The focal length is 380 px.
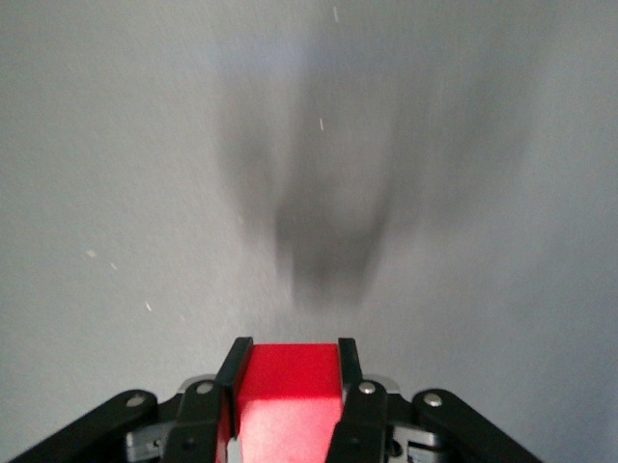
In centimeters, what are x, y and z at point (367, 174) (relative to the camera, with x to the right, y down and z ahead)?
(2.6, -2.8, 17.7)

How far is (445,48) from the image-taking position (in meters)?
0.159

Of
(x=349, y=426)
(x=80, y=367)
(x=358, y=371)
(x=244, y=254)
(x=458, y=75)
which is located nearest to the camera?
(x=349, y=426)

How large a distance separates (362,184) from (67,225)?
0.479ft

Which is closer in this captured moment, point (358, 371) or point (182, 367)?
point (358, 371)

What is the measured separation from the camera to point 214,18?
0.154m

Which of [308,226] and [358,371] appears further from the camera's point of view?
[308,226]

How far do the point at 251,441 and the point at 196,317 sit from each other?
3.59 inches

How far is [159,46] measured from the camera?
0.516 feet

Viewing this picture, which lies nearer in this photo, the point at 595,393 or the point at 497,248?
the point at 497,248

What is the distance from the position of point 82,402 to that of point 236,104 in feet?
0.638

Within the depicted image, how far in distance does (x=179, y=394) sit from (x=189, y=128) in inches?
4.37

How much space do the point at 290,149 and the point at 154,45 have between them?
72mm

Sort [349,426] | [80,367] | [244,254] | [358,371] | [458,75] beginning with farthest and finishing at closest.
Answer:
[80,367], [244,254], [458,75], [358,371], [349,426]

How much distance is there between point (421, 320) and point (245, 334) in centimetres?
9.6

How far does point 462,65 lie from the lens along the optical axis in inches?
6.36

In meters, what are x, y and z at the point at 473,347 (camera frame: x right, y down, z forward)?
(0.091, 0.065, 0.209)

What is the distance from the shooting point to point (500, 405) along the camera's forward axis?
0.223 m

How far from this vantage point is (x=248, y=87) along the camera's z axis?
16.3 cm

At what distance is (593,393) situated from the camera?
8.71 inches

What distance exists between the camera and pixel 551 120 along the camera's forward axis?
170 mm

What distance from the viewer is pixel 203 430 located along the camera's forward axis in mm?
91

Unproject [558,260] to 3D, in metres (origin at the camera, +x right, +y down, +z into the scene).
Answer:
(0.129, 0.015, 0.193)
